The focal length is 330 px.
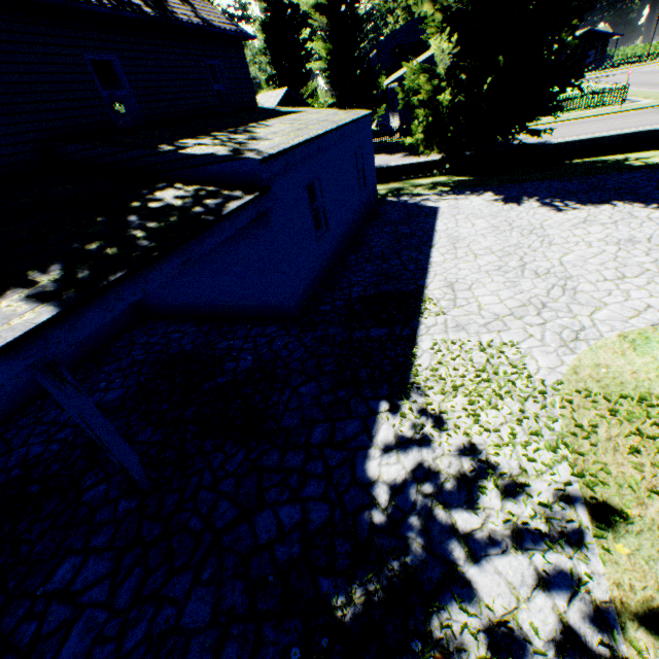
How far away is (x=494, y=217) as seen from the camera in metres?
10.9

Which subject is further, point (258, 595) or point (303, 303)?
point (303, 303)

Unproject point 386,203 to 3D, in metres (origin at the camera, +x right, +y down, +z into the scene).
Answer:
(2.53, -5.59, 14.61)

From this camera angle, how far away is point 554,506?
12.0ft

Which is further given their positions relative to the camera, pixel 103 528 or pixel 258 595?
pixel 103 528

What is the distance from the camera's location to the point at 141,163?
266 inches

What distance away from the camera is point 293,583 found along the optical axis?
349 cm

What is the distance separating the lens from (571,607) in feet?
9.72

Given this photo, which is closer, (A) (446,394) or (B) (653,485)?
(B) (653,485)

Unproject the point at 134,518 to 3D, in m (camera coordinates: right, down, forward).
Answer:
(-2.62, 2.54, 4.43)

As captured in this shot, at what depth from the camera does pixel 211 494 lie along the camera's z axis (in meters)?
4.51

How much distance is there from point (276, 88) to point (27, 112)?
174 feet

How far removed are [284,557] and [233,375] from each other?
3.60 m

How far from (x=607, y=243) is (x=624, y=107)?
24463mm

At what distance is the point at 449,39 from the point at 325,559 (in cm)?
1739

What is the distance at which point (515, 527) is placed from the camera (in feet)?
11.6

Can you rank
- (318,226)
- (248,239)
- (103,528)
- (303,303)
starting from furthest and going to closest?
(318,226), (303,303), (248,239), (103,528)

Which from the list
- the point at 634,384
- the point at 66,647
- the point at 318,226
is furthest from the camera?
the point at 318,226

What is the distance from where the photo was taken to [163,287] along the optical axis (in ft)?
28.7

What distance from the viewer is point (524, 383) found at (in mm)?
5047

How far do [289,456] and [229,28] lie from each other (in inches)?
620

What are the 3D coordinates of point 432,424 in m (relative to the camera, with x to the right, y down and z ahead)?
(1.48, 1.36, 4.71)

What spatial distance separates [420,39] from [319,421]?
46.9 meters
